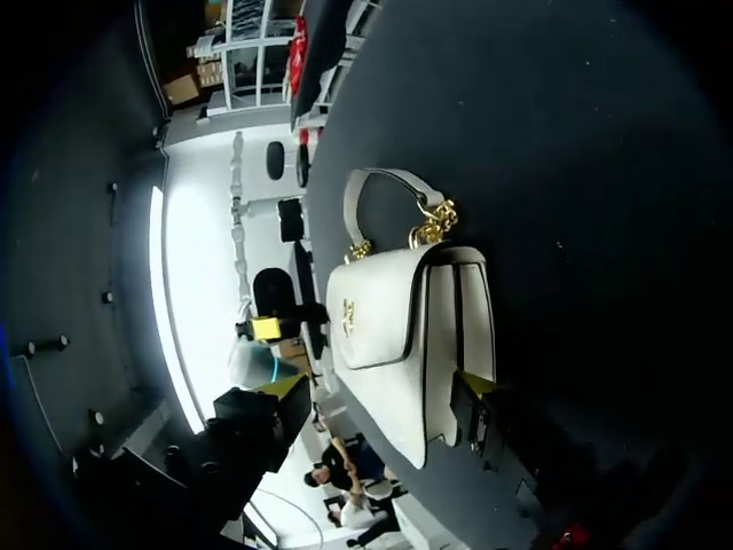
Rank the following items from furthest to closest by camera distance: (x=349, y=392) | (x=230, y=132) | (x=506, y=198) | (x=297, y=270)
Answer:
(x=230, y=132) → (x=297, y=270) → (x=349, y=392) → (x=506, y=198)

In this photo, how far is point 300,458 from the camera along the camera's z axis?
2.594 meters

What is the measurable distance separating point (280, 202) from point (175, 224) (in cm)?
195.0

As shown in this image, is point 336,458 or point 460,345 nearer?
point 460,345

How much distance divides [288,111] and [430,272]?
3.841 metres

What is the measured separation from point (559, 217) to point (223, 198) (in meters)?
3.289

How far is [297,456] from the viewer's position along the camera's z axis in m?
2.580

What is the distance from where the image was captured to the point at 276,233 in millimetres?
2719

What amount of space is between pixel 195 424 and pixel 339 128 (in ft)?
11.655

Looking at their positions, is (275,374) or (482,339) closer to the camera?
(482,339)

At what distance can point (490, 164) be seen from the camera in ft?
0.358

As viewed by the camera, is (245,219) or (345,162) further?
(245,219)

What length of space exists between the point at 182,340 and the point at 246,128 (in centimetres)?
294.1

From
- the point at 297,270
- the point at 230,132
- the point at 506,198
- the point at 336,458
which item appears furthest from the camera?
the point at 230,132

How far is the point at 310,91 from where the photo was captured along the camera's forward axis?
74.1 cm

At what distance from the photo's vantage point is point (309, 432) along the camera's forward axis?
2.678 m

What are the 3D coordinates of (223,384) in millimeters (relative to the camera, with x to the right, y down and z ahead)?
(-1937, 1242, 2379)

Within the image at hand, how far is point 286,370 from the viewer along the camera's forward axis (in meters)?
0.470

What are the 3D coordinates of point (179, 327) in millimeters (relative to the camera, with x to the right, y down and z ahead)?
(-2471, 525, 2202)

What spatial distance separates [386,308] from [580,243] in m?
0.104

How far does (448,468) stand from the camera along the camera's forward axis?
0.188m

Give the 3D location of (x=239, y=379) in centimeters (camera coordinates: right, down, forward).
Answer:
(-29.0, 19.8, 41.6)

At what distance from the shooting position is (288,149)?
2.834 m
